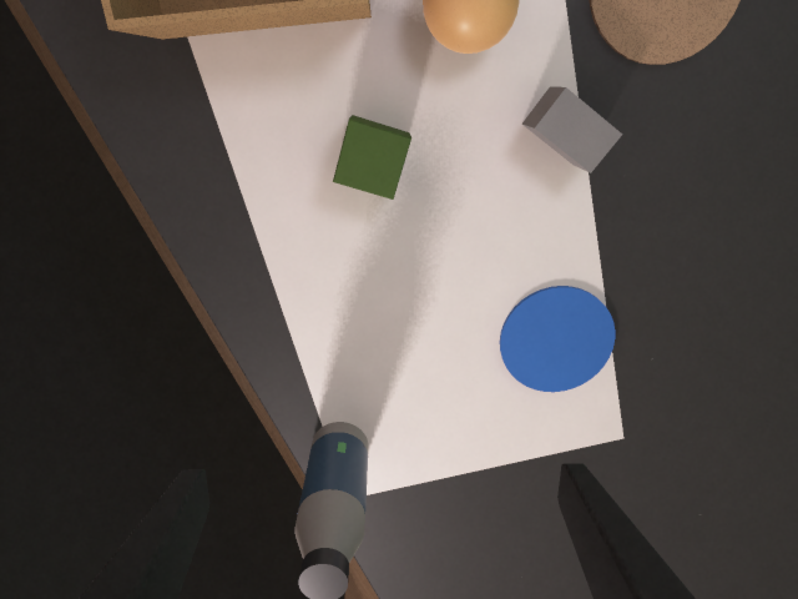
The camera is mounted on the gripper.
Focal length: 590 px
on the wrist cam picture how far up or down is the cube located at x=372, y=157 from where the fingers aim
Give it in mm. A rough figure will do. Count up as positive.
22
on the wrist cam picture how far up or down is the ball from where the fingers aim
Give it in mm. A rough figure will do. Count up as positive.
98
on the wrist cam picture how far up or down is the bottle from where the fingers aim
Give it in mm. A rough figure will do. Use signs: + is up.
-195
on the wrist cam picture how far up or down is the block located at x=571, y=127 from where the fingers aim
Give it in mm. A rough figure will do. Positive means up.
40
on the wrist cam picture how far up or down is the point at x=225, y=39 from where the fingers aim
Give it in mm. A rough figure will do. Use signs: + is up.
92
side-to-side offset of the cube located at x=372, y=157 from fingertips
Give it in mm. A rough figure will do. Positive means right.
-6
